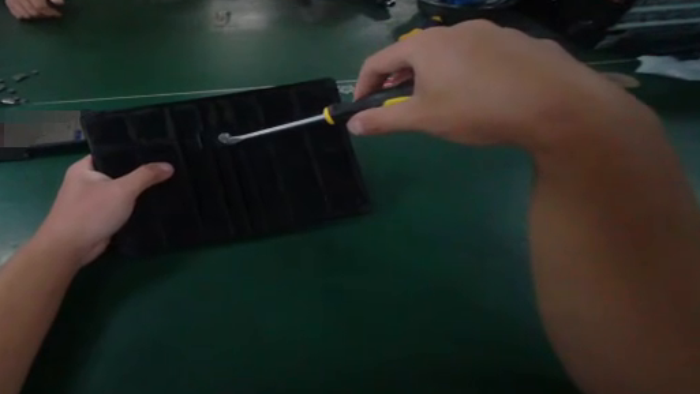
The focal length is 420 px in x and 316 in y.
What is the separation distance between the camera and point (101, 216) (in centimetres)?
28.8

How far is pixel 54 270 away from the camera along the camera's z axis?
262 millimetres

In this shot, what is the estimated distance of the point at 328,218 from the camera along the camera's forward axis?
0.400 meters

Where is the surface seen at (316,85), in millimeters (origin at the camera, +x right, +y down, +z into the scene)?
(-30, -137, 394)

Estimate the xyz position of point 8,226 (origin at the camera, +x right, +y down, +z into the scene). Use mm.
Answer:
(-310, 42, 330)

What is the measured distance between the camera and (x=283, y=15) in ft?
2.710

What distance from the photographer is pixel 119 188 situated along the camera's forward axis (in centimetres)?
29.8

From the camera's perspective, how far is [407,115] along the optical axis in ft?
0.846

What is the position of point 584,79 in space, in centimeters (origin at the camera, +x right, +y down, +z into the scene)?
(9.9, -7.1, 22.0)

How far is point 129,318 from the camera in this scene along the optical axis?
30.4 cm

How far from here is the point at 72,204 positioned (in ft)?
0.918

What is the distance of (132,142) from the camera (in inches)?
12.56
